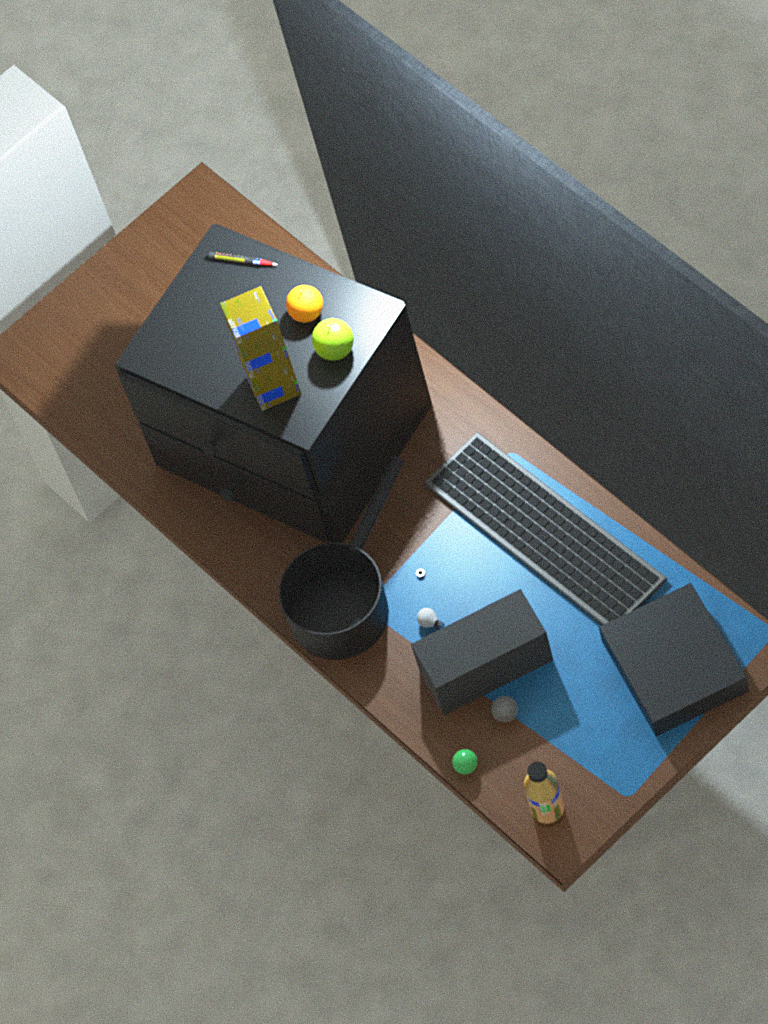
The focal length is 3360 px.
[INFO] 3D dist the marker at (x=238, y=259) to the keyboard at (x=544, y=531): 67 cm
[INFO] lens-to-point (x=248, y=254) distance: 554 cm
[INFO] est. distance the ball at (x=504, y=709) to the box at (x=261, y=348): 70 cm
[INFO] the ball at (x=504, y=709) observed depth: 536 cm
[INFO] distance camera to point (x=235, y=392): 541 cm
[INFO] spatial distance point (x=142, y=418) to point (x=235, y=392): 23 cm
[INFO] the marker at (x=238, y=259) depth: 553 cm
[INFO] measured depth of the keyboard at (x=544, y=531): 553 cm
